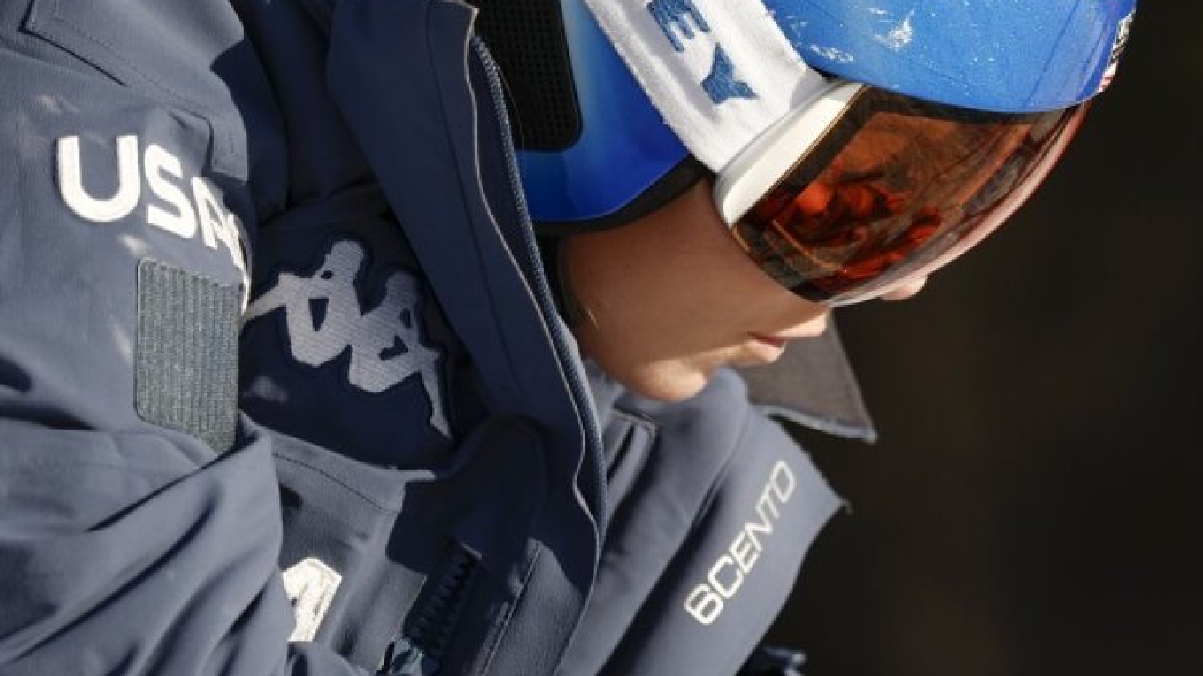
the velcro patch on sleeve located at (188,354) longest dimension	56 mm
